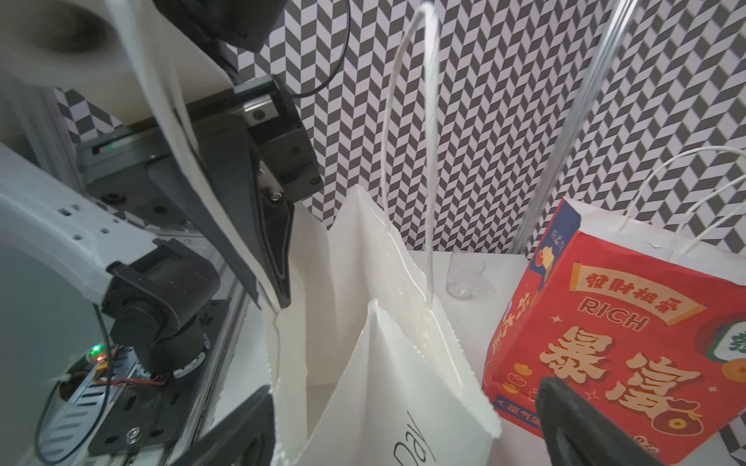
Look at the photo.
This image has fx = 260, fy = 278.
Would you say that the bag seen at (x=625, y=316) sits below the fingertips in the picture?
No
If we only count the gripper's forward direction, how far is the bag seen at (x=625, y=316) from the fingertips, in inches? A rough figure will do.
5 inches
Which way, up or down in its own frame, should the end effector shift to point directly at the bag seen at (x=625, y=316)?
Down
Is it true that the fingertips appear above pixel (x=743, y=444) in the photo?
Yes
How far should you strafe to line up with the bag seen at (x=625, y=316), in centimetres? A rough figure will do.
Right 21 centimetres
